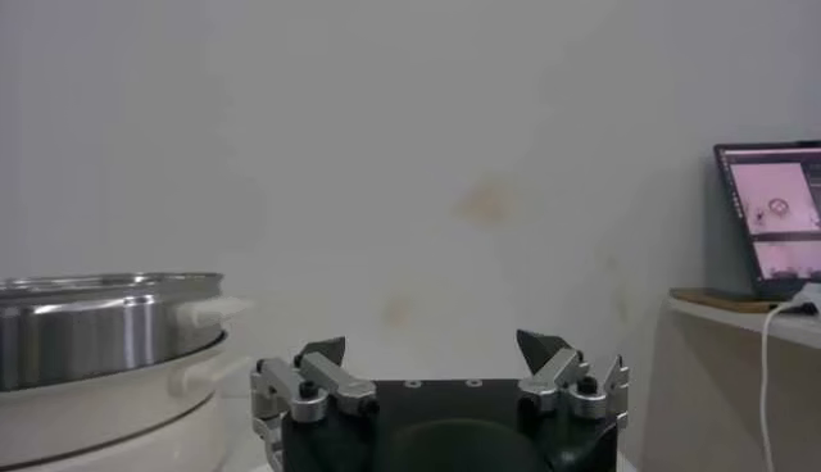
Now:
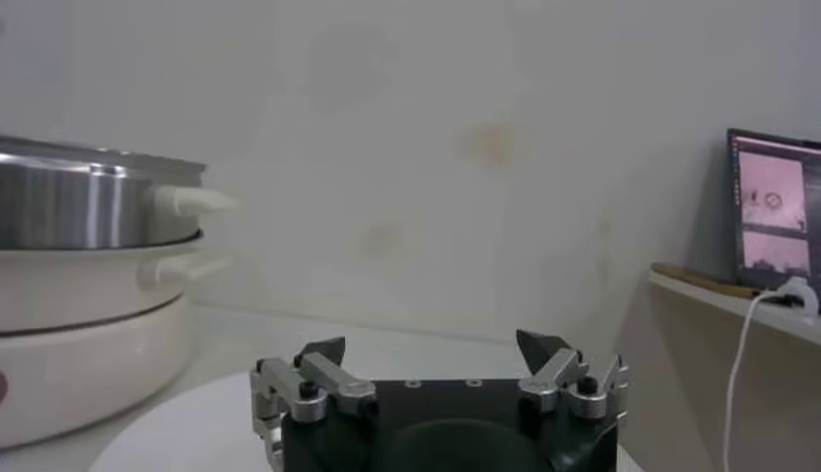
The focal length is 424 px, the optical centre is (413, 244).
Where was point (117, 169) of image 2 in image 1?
[147, 298]
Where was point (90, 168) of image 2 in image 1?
[124, 301]
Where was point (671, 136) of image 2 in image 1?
[658, 163]
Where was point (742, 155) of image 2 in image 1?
[734, 168]
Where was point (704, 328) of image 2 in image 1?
[744, 347]
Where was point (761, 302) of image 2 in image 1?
[778, 315]
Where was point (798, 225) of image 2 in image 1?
[814, 226]
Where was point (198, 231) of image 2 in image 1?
[222, 333]
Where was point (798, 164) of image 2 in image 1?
[796, 166]
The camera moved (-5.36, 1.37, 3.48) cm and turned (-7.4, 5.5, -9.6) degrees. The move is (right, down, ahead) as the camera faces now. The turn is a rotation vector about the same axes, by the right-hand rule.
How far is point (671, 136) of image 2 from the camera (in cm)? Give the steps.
In image 1: (658, 163)
Lens distortion: small
With the camera's turn undone = (658, 163) rotated by (7.4, -5.5, 9.6) degrees = (626, 149)
Shift in x = 626 - 671 = -45 px
Pixels from centre = 626 - 413 = 213 px
Depth = (focal length × move right - pixels from centre × move ahead) / shift = (424 × (-5.36) - 213 × 3.48) / (-45) = (-2272.64 - 741.24) / (-45) = -3013.88 / (-45) = 67.0 cm
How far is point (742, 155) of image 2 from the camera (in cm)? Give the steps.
In image 1: (734, 168)
Lens distortion: small
With the camera's turn undone = (734, 168) rotated by (7.4, -5.5, 9.6) degrees = (693, 167)
Shift in x = 693 - 742 = -49 px
Pixels from centre = 693 - 413 = 280 px
Depth = (focal length × move right - pixels from centre × move ahead) / shift = (424 × (-5.36) - 280 × 3.48) / (-49) = (-2272.64 - 974.4) / (-49) = -3247.04 / (-49) = 66.3 cm
